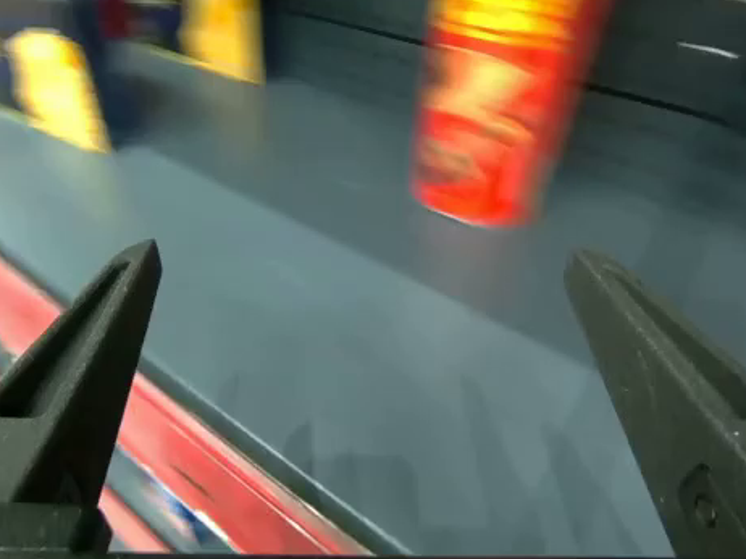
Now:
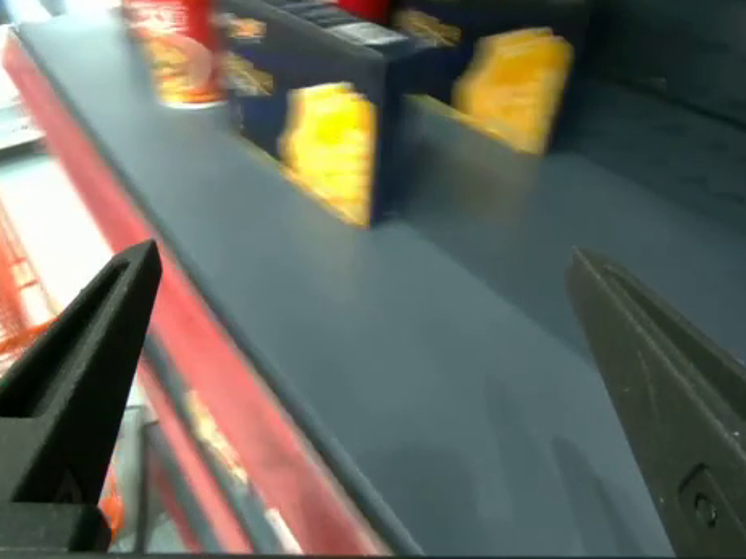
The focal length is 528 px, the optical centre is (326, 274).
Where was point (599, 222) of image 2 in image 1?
[304, 123]
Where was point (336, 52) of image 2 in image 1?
[31, 2]
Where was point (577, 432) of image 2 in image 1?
[264, 255]
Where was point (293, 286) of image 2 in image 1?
[42, 204]
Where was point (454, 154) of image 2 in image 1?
[190, 92]
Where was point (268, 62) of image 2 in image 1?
out of view
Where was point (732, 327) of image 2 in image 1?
[388, 174]
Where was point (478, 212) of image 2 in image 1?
[207, 130]
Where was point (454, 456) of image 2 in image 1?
[169, 286]
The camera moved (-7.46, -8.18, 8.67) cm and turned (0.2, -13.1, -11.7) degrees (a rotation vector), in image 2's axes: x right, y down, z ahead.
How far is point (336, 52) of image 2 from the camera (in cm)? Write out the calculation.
Match in image 1: (31, 2)
Lens distortion: small
With the camera's turn undone = (31, 2) rotated by (-0.2, 13.1, 11.7) degrees = (227, -12)
Shift in x = 227 - 336 = -109 px
Pixels from centre = 227 - 326 = -99 px
Depth = (focal length * move right - pixels from centre * move ahead) / shift = (528 * (-7.46) - (-99) * 8.67) / (-109) = (-3938.88 - (-858.33)) / (-109) = -3080.55 / (-109) = 28.3 cm
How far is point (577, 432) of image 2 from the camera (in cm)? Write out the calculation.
Match in image 1: (264, 255)
Lens distortion: small
With the camera's turn undone = (264, 255) rotated by (-0.2, 13.1, 11.7) degrees = (389, 257)
Shift in x = 389 - 577 = -188 px
Pixels from centre = 389 - 326 = 63 px
Depth = (focal length * move right - pixels from centre * move ahead) / shift = (528 * (-7.46) - 63 * 8.67) / (-188) = (-3938.88 - 546.21) / (-188) = -4485.09 / (-188) = 23.9 cm
